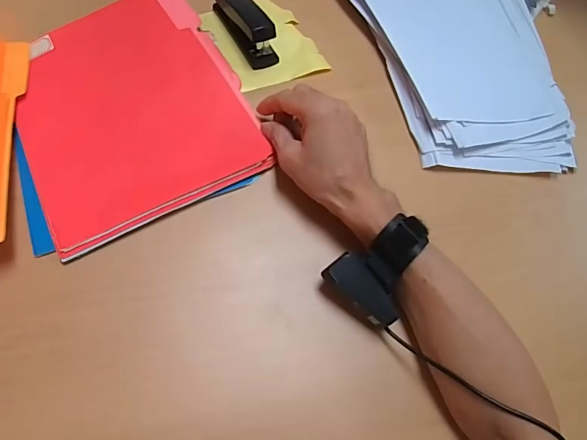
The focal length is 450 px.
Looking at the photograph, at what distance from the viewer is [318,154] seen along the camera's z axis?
37.8 centimetres

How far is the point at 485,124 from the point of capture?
1.535 ft

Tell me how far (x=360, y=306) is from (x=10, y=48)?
19.27 inches

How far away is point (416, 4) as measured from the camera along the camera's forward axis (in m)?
0.511

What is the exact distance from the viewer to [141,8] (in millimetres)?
491

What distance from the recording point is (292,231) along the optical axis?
0.411 meters

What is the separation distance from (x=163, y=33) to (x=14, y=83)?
0.181m

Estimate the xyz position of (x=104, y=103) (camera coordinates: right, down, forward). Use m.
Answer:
(-0.190, -0.124, 0.429)

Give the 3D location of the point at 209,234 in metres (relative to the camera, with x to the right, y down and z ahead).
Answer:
(-0.075, 0.013, 0.400)

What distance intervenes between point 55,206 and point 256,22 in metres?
0.285

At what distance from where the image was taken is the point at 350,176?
381mm

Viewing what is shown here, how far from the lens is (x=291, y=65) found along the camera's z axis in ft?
1.615

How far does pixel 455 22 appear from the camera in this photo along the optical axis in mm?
518

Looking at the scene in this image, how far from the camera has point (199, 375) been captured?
0.351 metres

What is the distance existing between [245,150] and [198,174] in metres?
0.052

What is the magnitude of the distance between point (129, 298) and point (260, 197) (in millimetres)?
151

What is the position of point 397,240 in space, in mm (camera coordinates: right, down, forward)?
(87, 15, 367)
